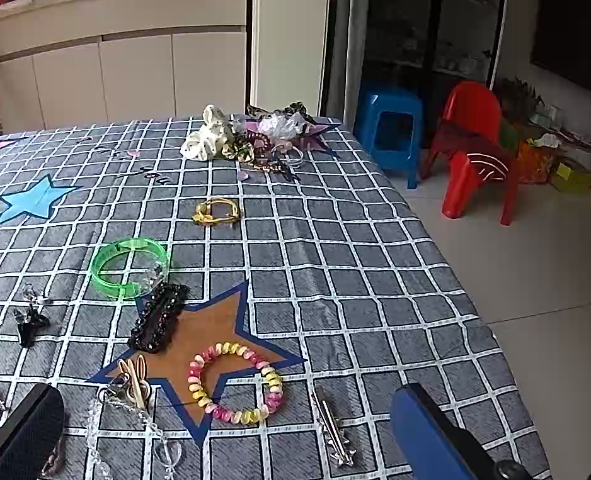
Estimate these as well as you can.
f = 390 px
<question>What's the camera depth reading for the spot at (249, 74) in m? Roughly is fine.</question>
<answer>About 1.5 m</answer>
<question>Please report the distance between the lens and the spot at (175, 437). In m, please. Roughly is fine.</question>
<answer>About 0.2 m</answer>
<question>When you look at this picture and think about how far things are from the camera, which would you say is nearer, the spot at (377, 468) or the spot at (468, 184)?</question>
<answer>The spot at (377, 468)</answer>
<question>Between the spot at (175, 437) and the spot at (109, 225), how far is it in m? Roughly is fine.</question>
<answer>About 0.3 m</answer>
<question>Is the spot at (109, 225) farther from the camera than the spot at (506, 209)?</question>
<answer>No</answer>
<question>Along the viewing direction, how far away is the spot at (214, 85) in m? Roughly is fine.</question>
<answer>About 1.5 m</answer>
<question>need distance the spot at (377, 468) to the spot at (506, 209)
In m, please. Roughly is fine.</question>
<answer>About 1.7 m</answer>
